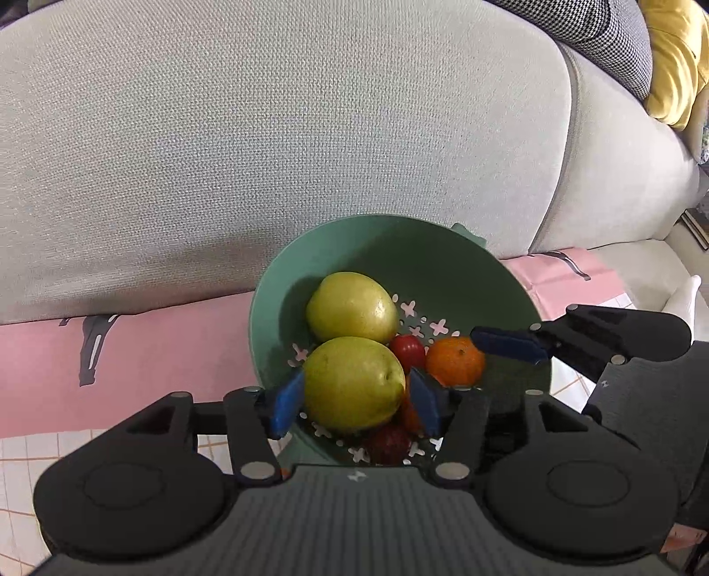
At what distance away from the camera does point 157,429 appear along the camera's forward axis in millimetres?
75

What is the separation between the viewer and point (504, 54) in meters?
0.240

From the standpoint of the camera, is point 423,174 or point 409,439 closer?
point 409,439

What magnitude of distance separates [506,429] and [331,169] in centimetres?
22.8

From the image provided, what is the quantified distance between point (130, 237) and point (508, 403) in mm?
276

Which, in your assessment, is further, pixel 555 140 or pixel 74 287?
pixel 555 140

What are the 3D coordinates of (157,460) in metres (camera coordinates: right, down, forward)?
(-0.043, 0.036, 0.056)

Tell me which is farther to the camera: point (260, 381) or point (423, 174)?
point (423, 174)

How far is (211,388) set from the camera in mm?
220

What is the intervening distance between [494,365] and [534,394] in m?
0.153

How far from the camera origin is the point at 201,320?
0.845 ft

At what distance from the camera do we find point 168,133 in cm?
18.8

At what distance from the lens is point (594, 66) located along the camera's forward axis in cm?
29.9

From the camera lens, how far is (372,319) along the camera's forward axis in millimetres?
221

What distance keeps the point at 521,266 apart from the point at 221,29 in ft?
1.286

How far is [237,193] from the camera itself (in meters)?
0.236

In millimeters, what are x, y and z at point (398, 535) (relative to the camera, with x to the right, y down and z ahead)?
(7, 40, 44)

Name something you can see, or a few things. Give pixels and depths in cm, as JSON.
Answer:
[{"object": "green bowl", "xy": [443, 266], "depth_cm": 26.8}, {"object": "pink cloth", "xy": [155, 346], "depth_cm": 23.2}, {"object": "sofa", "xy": [266, 133], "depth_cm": 21.7}]
